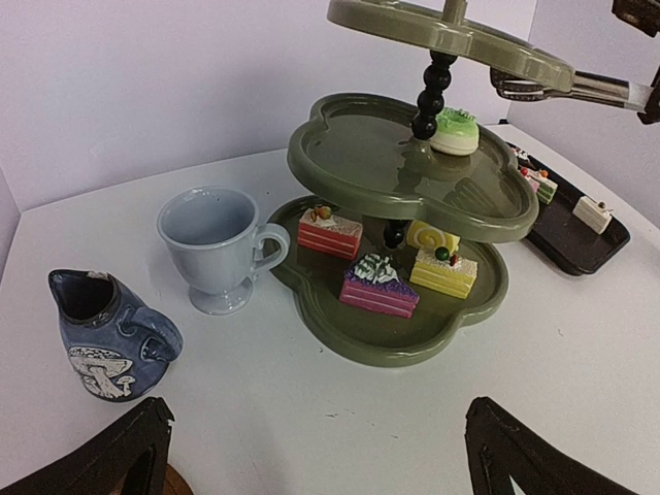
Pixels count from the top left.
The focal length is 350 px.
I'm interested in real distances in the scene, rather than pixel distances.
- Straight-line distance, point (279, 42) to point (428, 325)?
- 44.8 cm
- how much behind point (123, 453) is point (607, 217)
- 38.4 cm
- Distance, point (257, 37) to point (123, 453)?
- 53.1 cm
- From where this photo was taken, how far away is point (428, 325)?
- 31.5 cm
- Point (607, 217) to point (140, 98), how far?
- 76.0 cm
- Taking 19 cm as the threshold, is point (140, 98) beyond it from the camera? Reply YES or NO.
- YES
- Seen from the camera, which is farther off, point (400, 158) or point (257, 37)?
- point (257, 37)
